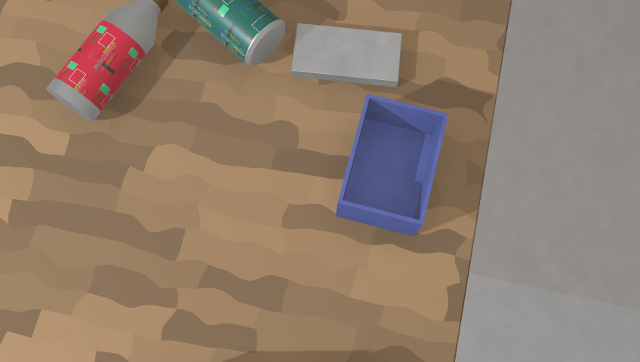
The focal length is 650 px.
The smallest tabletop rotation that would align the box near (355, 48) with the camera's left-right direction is 6 deg.
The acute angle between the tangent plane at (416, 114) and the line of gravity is 0 deg.
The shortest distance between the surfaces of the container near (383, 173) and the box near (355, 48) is 1.6 inches.
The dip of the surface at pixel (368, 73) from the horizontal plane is 1 deg.
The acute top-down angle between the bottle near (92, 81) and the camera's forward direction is 32 deg.
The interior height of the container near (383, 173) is 2.6 inches.
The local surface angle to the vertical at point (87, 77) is 68 deg.
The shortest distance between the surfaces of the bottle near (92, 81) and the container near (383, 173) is 10.1 inches.
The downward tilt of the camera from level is 76 deg.
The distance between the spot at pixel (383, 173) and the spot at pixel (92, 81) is 13.4 inches.
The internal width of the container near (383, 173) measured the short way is 3.2 inches.
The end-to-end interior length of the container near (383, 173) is 4.6 inches.
